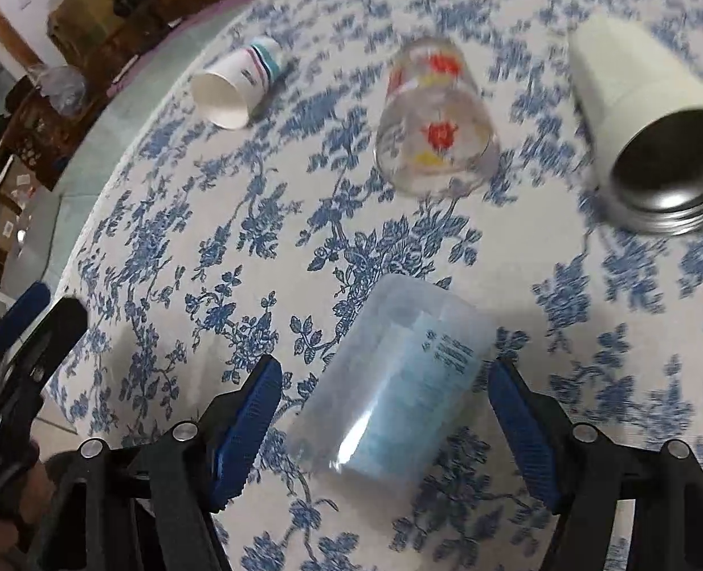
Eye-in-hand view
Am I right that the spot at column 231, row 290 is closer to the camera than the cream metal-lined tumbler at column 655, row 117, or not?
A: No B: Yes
A

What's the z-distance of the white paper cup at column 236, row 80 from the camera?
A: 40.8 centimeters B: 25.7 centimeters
B

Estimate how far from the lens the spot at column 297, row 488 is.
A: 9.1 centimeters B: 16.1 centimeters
B

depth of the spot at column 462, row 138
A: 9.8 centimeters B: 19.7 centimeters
B

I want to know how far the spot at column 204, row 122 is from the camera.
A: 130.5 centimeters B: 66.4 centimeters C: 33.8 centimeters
C

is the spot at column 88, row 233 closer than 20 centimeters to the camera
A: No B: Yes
A

